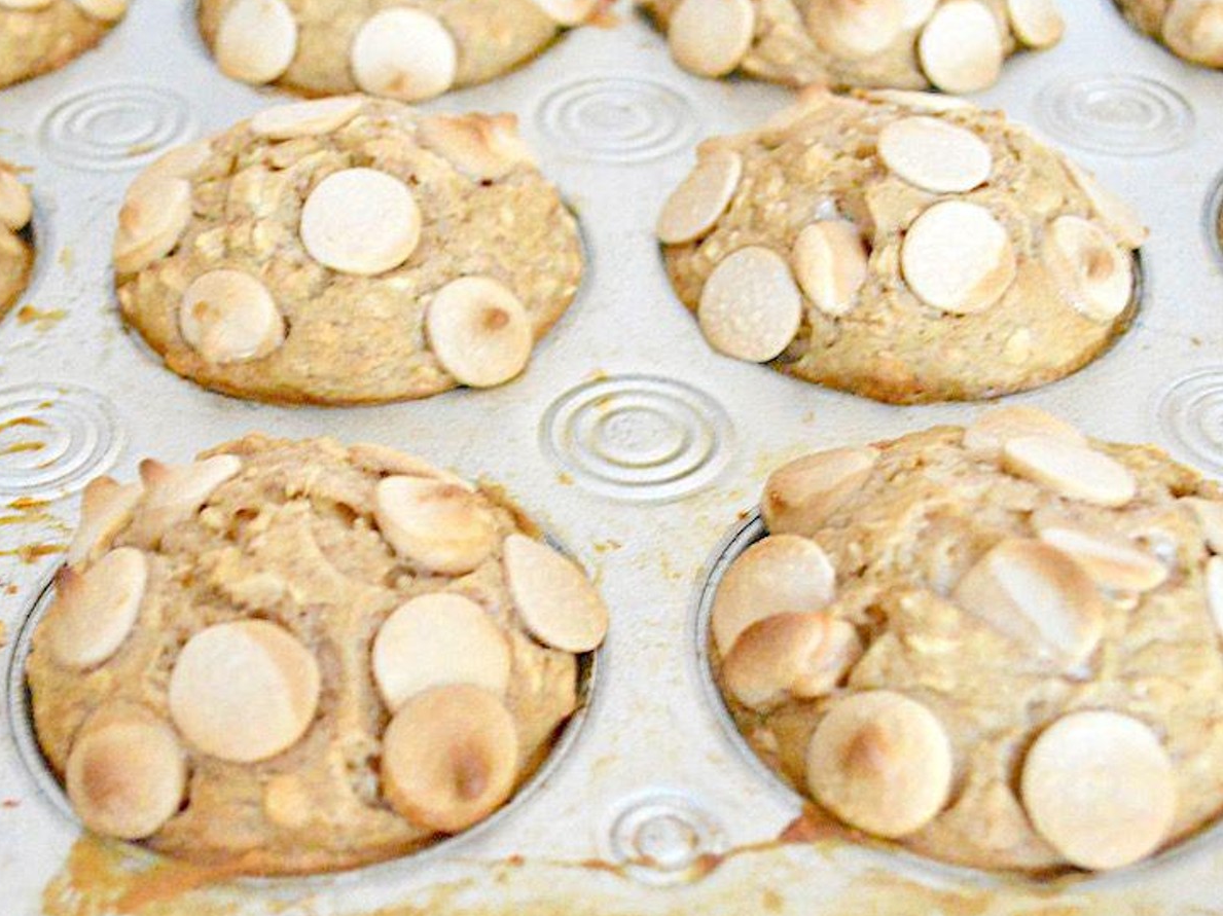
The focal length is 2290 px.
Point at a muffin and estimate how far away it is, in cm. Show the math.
Position in the image: (306, 657)
Endpoints: (27, 679), (605, 626)
Span in pixels = √((605 − 27)² + (679 − 626)²) = 580 px
True span ≈ 4.8 cm
Distance = focal length × true span ÷ span in pixels = 2290 × 4.8 ÷ 580 = 19.0 cm
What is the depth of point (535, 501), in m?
0.210
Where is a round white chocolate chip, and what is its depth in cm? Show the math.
Position in the image: (1101, 789)
Endpoints: (1053, 724), (1145, 855)
Span in pixels = √((1145 − 1053)² + (855 − 724)²) = 160 px
True span ≈ 1.2 cm
Distance = focal length × true span ÷ span in pixels = 2290 × 1.2 ÷ 160 = 17.2 cm
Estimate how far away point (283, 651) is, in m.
0.184
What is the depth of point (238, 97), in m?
0.261
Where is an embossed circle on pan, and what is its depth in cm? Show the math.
Position in the image: (638, 437)
Endpoints: (540, 431), (733, 444)
Span in pixels = √((733 − 540)² + (444 − 431)²) = 193 px
True span ≈ 1.8 cm
Distance = focal length × true span ÷ span in pixels = 2290 × 1.8 ÷ 193 = 21.4 cm
